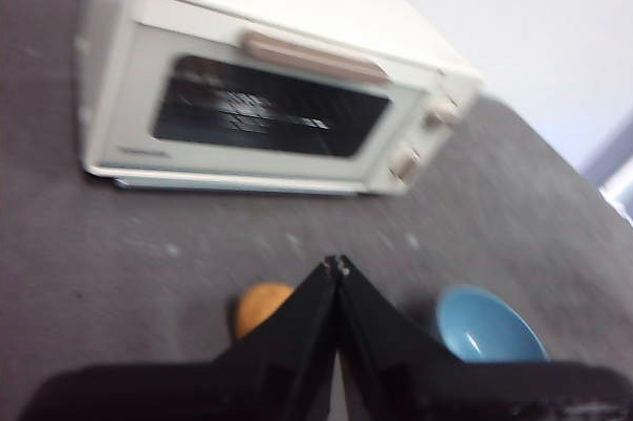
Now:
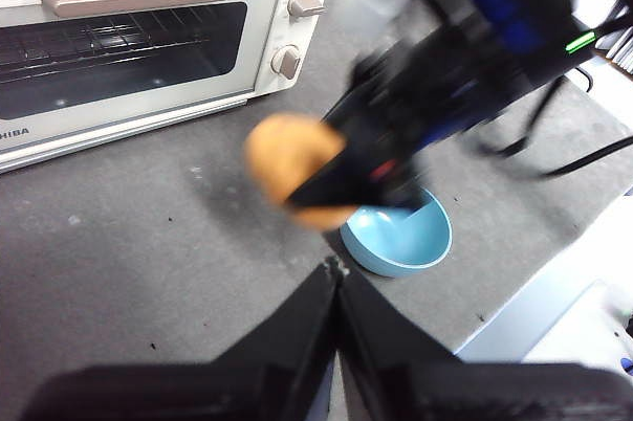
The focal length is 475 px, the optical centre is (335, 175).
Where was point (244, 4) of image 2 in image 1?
[387, 100]
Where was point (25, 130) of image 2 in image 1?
[164, 154]
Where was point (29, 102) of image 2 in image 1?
[181, 129]
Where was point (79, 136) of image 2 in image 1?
[204, 175]
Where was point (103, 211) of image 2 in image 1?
[200, 250]
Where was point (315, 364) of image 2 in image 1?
on the gripper
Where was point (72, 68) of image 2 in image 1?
[228, 111]
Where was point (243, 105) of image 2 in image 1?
[351, 196]
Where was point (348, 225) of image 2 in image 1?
[439, 341]
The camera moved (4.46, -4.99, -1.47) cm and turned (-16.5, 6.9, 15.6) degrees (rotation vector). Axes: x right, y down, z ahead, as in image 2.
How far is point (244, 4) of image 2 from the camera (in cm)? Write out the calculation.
Same point in image 1: (387, 100)
Lens distortion: small
Without the rotation = (387, 100) rotated by (16.5, -6.9, -15.6) degrees = (288, -54)
Disparity in y = -54 − 4 = -58 px
Pixels from centre = -54 − 175 = -229 px
Depth = (focal length × move down − pixels from centre × move ahead) ÷ disparity = (475 × (-4.99) − (-229) × (-1.47)) ÷ (-58) = (-2370.25 − 336.63) ÷ (-58) = -2706.88 ÷ (-58) = 46.7 cm
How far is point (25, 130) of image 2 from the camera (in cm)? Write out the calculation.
Same point in image 1: (164, 154)
Lens distortion: small
Without the rotation = (164, 154) rotated by (16.5, -6.9, -15.6) degrees = (69, 69)
Disparity in y = 69 − 130 = -61 px
Pixels from centre = 69 − 175 = -106 px
Depth = (focal length × move down − pixels from centre × move ahead) ÷ disparity = (475 × (-4.99) − (-106) × (-1.47)) ÷ (-61) = (-2370.25 − 155.82) ÷ (-61) = -2526.07 ÷ (-61) = 41.4 cm
